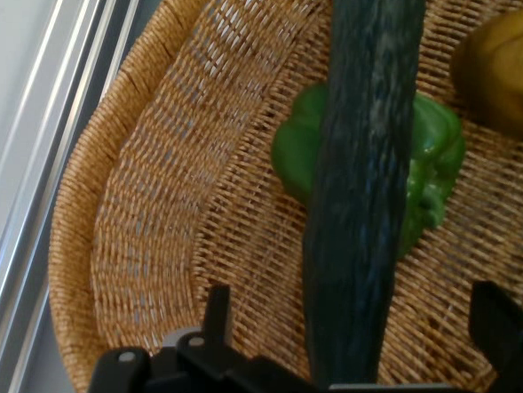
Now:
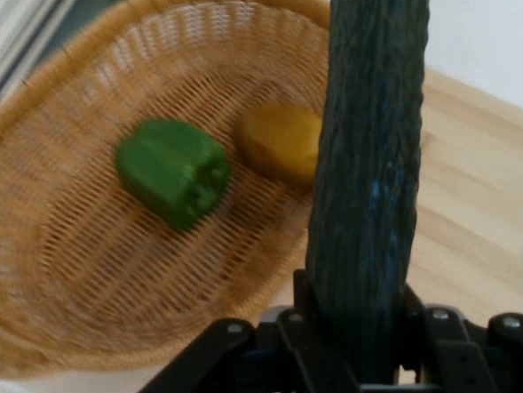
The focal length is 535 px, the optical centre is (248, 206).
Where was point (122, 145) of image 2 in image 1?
[284, 139]
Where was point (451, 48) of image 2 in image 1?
out of view
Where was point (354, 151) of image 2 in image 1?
moved
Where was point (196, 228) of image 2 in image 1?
[422, 245]
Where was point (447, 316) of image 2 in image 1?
on the gripper
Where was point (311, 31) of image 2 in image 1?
out of view
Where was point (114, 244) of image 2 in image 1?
[298, 285]
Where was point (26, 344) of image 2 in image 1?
out of view
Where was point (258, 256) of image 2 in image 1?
out of view
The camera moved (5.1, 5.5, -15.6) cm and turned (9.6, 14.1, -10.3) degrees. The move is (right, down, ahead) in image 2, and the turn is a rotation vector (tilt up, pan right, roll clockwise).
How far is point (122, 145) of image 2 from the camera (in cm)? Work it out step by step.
In image 1: (284, 139)
Lens distortion: small
Without the rotation = (284, 139) rotated by (-9.6, -14.1, 10.3) degrees = (155, 224)
Parallax in y = 224 - 145 = 79 px
Pixels from centre = 224 - 206 = 18 px
Depth = (focal length * move down - pixels from centre * move ahead) / parallax = (535 * 5.5 - 18 * (-15.6)) / 79 = (2942.5 - (-280.8)) / 79 = 3223.3 / 79 = 40.8 cm
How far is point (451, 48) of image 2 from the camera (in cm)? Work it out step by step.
In image 1: out of view, so can't triangulate
Depth ~ 50.8 cm
